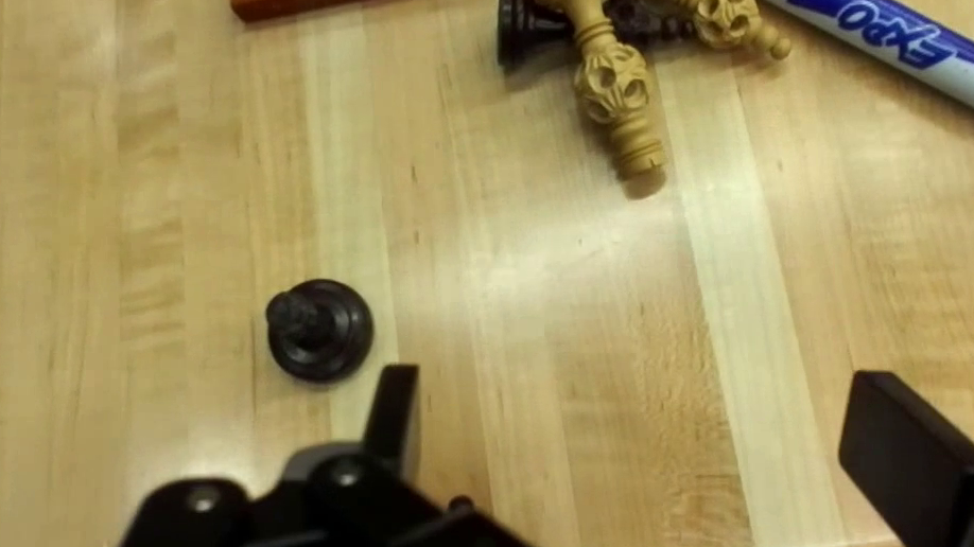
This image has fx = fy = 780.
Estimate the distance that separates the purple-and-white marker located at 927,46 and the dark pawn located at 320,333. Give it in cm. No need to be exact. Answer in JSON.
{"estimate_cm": 22}
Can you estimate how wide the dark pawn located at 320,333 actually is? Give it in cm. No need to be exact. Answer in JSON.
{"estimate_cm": 4}
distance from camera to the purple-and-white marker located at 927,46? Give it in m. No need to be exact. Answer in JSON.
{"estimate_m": 0.25}
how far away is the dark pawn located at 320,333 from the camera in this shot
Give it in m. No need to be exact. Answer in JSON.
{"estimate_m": 0.26}
